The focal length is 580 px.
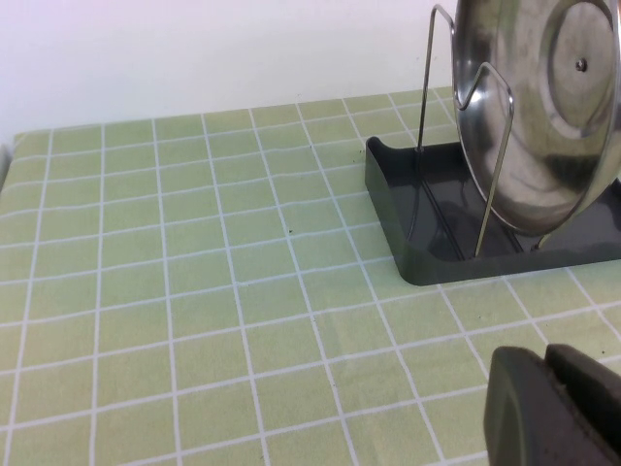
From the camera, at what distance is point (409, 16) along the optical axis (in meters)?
0.571

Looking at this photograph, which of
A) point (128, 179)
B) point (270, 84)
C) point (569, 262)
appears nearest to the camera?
point (569, 262)

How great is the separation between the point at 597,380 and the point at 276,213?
1.329 ft

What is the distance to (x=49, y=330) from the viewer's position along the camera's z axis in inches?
15.91

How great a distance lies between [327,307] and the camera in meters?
0.417

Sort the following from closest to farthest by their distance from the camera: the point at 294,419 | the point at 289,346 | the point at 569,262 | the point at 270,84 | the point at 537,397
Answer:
the point at 537,397 → the point at 294,419 → the point at 289,346 → the point at 569,262 → the point at 270,84

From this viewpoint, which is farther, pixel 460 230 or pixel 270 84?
pixel 270 84

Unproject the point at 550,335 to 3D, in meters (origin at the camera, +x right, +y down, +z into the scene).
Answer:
(0.164, 0.064, 0.397)

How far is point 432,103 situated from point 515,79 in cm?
17.5

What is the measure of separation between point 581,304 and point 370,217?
0.169 m

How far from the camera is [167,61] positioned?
1.821 feet

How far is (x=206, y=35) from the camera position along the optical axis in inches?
21.43

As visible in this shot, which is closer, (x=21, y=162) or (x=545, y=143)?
(x=545, y=143)

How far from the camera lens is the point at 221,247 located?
462 mm

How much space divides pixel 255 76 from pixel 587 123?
0.322 metres

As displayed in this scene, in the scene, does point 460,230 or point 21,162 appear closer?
point 460,230

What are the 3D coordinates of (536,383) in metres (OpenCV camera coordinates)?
(0.036, 0.023, 0.094)

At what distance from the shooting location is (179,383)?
0.373 meters

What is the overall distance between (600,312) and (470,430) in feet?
0.459

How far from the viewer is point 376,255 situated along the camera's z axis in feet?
1.486

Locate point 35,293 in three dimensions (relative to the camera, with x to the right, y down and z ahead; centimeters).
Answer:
(-19.7, 3.8, 42.8)

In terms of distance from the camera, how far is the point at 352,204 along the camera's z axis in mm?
498

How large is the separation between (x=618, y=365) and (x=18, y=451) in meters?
0.372
